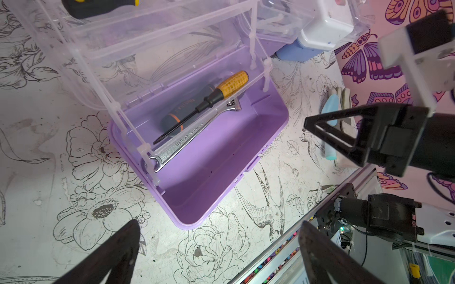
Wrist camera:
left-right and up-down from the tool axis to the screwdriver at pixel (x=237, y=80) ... Right by 2.6 cm / up by 5.4 cm.
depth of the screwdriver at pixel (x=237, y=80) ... 23.9 cm.
